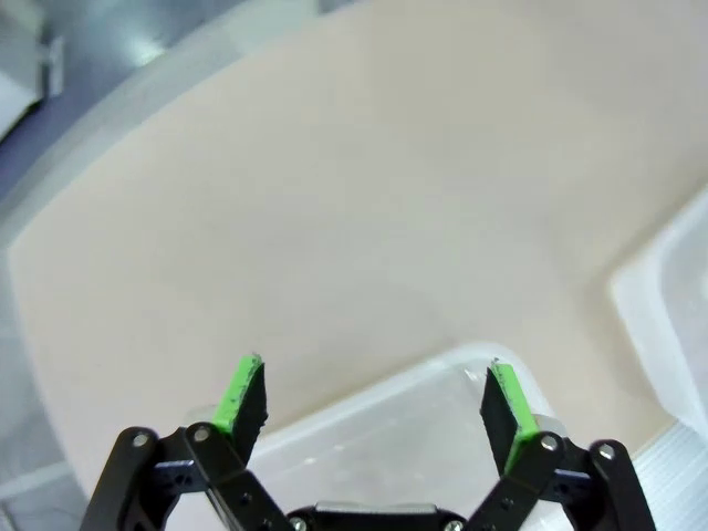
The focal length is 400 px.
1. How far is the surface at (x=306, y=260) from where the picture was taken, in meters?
Depth: 0.368 meters.
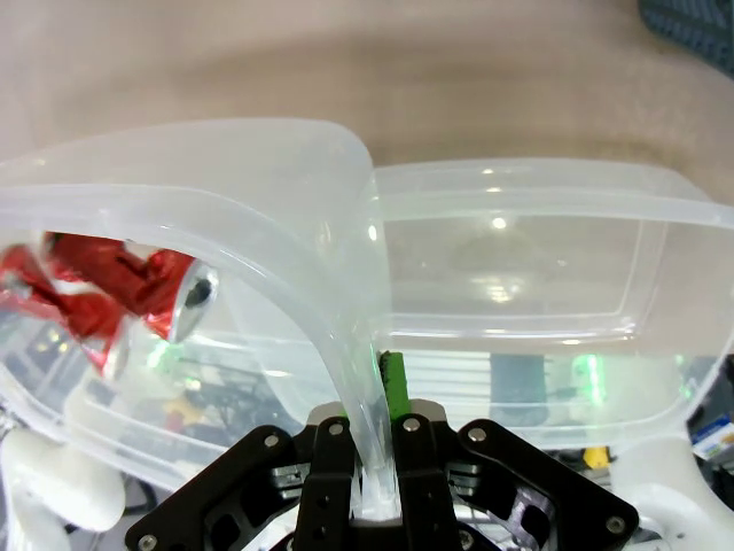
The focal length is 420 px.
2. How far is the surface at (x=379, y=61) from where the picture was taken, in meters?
Depth: 0.233 meters.
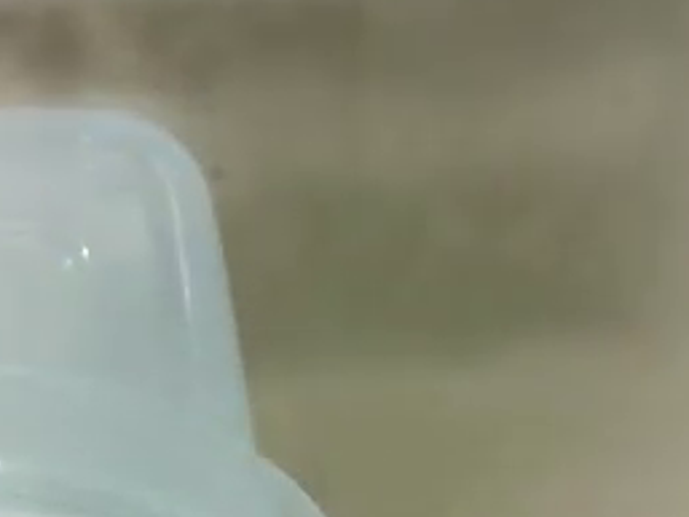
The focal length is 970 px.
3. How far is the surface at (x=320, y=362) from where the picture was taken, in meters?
Depth: 0.201 meters.
